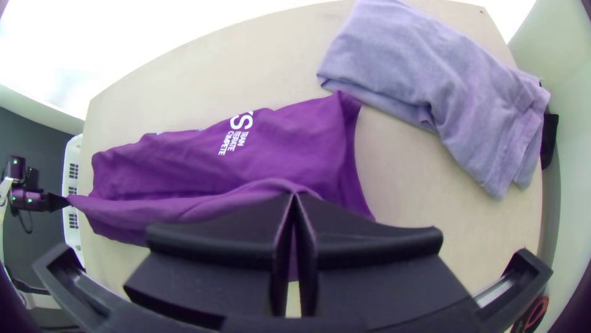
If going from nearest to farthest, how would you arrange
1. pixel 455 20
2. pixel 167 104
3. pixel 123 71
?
1. pixel 455 20
2. pixel 167 104
3. pixel 123 71

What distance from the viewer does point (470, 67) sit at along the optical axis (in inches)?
6.73

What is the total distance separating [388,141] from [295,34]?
20.4 centimetres

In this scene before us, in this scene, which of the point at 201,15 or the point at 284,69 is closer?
the point at 284,69

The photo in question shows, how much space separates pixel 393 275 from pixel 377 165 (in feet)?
0.653

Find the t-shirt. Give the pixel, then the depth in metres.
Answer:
(290, 145), 0.195 metres

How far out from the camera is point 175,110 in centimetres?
32.5

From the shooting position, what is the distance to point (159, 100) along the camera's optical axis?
34.6 cm

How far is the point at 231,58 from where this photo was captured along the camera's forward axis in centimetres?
31.3

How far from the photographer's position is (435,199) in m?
0.193

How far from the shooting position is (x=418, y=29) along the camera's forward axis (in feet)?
0.619

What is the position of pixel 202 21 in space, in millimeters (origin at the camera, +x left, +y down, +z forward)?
(193, -248, 356)

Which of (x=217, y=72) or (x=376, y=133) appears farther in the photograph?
(x=217, y=72)

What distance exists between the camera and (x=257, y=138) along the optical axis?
212 millimetres

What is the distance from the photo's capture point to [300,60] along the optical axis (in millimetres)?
277

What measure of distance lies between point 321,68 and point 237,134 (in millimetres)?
126

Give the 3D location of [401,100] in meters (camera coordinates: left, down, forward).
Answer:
(-0.117, -0.046, 0.212)

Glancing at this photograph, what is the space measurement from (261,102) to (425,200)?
23.8 centimetres
